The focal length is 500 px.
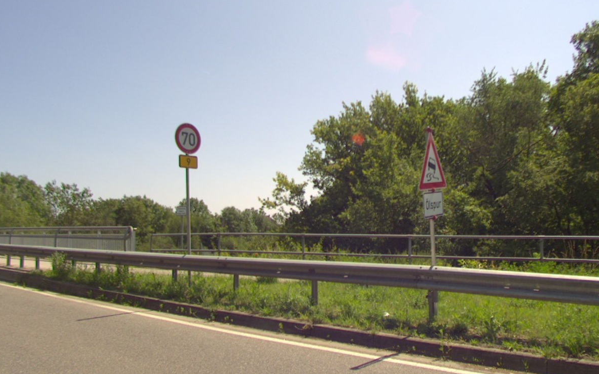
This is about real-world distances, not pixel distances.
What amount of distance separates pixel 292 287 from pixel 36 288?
7.22 m

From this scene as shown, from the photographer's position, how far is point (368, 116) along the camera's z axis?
89.8ft

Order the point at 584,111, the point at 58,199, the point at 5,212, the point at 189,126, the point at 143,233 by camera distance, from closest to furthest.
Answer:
the point at 189,126 → the point at 584,111 → the point at 5,212 → the point at 58,199 → the point at 143,233

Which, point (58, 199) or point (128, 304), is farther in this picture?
point (58, 199)

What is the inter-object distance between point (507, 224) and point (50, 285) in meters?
16.5

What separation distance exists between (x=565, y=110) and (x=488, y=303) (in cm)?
1900

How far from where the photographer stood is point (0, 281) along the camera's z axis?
597 inches

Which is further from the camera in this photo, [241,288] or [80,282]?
[80,282]

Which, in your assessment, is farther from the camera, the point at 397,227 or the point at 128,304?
the point at 397,227

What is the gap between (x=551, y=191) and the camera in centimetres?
1820

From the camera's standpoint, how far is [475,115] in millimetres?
28212

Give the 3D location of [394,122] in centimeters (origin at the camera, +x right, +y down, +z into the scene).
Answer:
(561, -367, 2954)

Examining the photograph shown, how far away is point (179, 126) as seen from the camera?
9862mm

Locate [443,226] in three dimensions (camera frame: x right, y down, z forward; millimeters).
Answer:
(6392, 1691, 21912)

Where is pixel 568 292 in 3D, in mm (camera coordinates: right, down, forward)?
(2992, 1140, 5422)

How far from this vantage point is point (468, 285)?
607 centimetres

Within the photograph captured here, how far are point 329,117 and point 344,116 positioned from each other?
997mm

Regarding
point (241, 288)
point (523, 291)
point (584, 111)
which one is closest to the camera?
point (523, 291)

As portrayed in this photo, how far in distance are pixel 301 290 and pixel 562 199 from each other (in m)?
12.5

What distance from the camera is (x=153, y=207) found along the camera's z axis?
79.3 m

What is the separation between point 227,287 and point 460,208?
14781 millimetres

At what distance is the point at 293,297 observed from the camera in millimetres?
8526

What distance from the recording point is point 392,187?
1959 cm
